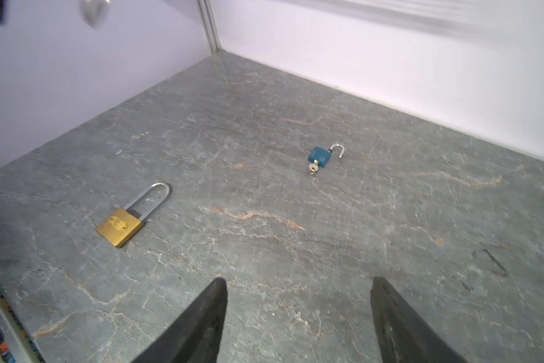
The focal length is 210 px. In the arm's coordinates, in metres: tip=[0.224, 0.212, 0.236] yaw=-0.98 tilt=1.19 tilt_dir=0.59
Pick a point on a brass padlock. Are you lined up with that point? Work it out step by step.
Brass padlock: at (118, 228)
Spot straight below the gripper: (297, 338)
Error right in the image ~ -0.286 m
Error up in the image ~ 0.134 m
Image right, in the arm's axes = (cos(yaw), sin(yaw)) = (cos(-0.98), sin(-0.98)) = (0.557, -0.830)
Image up, in the arm's axes = (-sin(yaw), cos(yaw)) = (0.830, 0.557)
Move = error right * image right + error up * image up = -0.286 * (0.557, -0.830) + 0.134 * (0.830, 0.557) = (-0.048, 0.312) m
New position = tip + move = (0.224, 0.212) + (-0.048, 0.312) = (0.176, 0.524) m
Distance to move = sqrt((-0.048)**2 + 0.312**2) = 0.316 m
Lined up (within 0.02 m)? 0.316 >= 0.02, so no
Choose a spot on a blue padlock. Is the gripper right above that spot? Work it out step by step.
Blue padlock: at (318, 157)
Spot straight below the gripper: (297, 338)
Error right in the image ~ 0.048 m
Error up in the image ~ 0.280 m
Image right, in the arm's axes = (cos(yaw), sin(yaw)) = (cos(-0.98), sin(-0.98)) = (0.557, -0.830)
Image up, in the arm's axes = (-sin(yaw), cos(yaw)) = (0.830, 0.557)
Move = error right * image right + error up * image up = 0.048 * (0.557, -0.830) + 0.280 * (0.830, 0.557) = (0.259, 0.116) m
New position = tip + move = (0.224, 0.212) + (0.259, 0.116) = (0.483, 0.328) m
Distance to move = sqrt(0.259**2 + 0.116**2) = 0.284 m
Lined up (within 0.02 m)? 0.284 >= 0.02, so no
